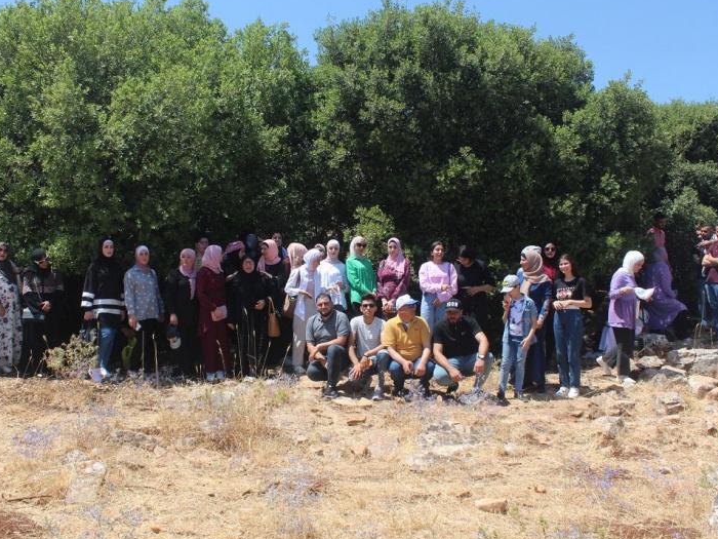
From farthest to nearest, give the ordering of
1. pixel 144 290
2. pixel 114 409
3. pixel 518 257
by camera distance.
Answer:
pixel 518 257 → pixel 144 290 → pixel 114 409

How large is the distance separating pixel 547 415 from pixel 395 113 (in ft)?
16.2

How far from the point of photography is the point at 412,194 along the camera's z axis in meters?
11.0

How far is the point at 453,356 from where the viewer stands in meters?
8.58

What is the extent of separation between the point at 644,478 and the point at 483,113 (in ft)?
21.6

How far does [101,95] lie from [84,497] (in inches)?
242

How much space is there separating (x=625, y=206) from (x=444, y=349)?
4.54m

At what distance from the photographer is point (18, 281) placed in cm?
916

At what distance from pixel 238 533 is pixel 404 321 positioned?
3.93 m

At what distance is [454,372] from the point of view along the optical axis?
812cm

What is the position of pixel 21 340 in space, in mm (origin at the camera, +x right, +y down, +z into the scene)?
(-4137, 866, 9238)

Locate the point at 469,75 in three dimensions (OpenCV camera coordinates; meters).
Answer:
(1.59, -2.80, 11.07)

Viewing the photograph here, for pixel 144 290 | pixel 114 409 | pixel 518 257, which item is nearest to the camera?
pixel 114 409

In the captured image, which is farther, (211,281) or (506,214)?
(506,214)

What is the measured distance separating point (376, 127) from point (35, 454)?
672 centimetres

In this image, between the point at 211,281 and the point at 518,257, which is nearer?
the point at 211,281

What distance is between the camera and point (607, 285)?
1243 cm

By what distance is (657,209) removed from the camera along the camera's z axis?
1325 centimetres

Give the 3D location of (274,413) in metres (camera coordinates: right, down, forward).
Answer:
(-0.86, 1.45, 7.68)

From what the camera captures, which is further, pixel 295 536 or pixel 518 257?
pixel 518 257

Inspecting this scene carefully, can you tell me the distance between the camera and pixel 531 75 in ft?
37.5

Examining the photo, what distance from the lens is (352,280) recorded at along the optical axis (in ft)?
31.4

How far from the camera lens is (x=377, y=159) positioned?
1138 cm
